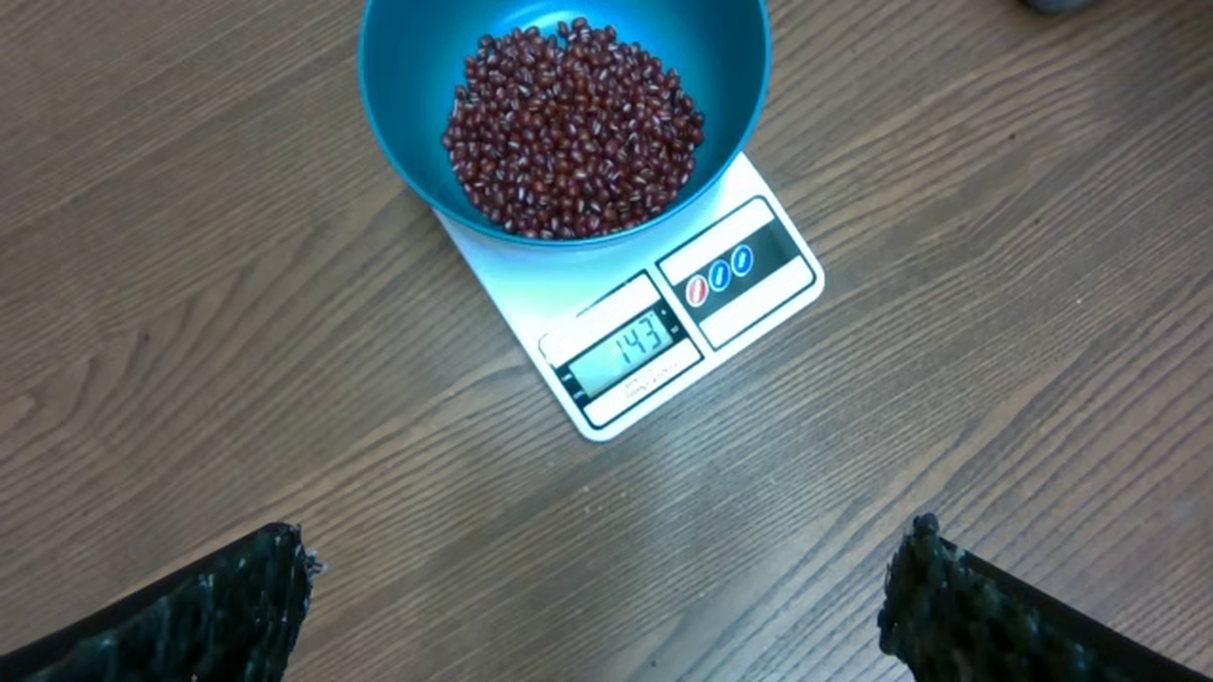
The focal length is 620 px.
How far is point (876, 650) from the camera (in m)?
0.31
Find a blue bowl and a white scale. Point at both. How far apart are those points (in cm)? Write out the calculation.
Blue bowl: at (706, 35), depth ~ 29.2 cm
White scale: at (633, 311), depth ~ 31.5 cm
Gap in the image plane ~ 13.5 cm
Depth gap = 31.5 - 29.2 = 2.3 cm
Straight-line distance = sqrt(gap in the image plane**2 + depth gap**2) = sqrt(13.5**2 + 2.3**2) = 13.7 cm
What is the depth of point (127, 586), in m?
0.32
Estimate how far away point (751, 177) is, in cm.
32.2
